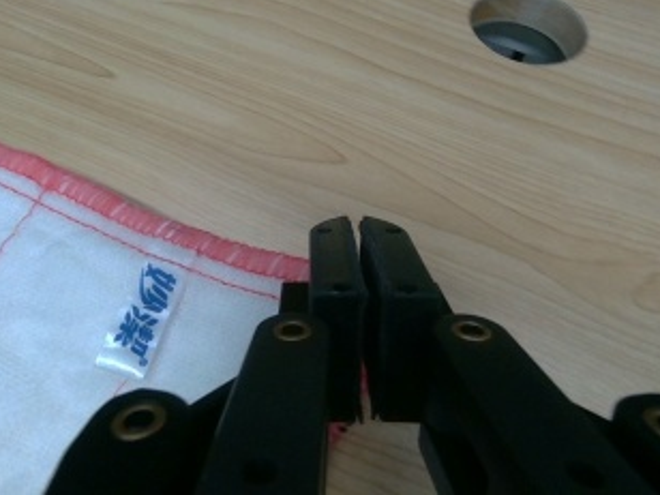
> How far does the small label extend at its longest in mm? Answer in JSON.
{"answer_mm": 33}
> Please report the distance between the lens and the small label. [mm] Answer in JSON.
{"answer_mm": 131}
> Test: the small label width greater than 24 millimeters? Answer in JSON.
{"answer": false}
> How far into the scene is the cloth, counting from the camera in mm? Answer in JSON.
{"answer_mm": 142}
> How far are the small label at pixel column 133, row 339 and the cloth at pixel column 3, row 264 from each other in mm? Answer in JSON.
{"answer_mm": 50}
